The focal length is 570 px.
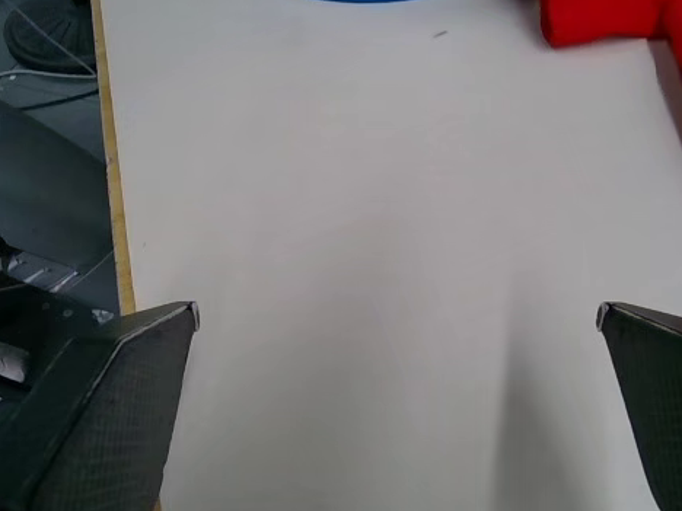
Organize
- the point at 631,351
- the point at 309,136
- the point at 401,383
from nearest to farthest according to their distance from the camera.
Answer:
the point at 631,351 < the point at 401,383 < the point at 309,136

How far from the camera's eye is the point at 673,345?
7.7 cm

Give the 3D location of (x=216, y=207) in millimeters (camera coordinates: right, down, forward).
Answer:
(-35, -14, 163)

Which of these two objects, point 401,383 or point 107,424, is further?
point 401,383

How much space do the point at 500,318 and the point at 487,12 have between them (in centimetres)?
13.8

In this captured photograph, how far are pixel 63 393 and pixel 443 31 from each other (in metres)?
0.20

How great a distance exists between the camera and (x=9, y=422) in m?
0.06

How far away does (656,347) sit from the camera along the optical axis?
0.270ft

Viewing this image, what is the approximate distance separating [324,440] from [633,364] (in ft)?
0.21

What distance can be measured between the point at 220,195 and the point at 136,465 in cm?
10.1

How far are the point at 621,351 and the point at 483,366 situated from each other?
42mm

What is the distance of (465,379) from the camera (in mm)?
131

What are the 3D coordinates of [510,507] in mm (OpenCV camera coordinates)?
(35, 52, 115)

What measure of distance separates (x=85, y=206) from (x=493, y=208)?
33.6 cm

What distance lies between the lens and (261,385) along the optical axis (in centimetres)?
13.2

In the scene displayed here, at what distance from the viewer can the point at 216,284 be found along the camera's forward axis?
0.486 ft

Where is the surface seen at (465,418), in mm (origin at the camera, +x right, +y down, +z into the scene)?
(28, 36, 126)

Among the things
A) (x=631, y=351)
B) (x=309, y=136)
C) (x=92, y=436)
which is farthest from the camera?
(x=309, y=136)

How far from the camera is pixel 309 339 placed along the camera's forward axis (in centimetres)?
13.9

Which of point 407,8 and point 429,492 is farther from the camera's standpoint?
point 407,8

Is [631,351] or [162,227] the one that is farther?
[162,227]

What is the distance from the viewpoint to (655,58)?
8.08 inches

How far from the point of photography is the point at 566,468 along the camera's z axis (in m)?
0.12
